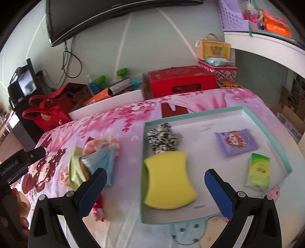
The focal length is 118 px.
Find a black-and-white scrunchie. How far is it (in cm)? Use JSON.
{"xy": [162, 138], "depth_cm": 21.9}
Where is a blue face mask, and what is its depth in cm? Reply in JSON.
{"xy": [103, 162], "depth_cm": 20.9}
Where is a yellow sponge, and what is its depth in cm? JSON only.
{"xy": [168, 183], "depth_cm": 16.4}
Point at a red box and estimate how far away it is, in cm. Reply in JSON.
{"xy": [181, 80], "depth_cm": 48.6}
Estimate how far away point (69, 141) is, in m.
0.355
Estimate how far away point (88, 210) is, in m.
0.063
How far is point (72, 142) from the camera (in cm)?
34.8
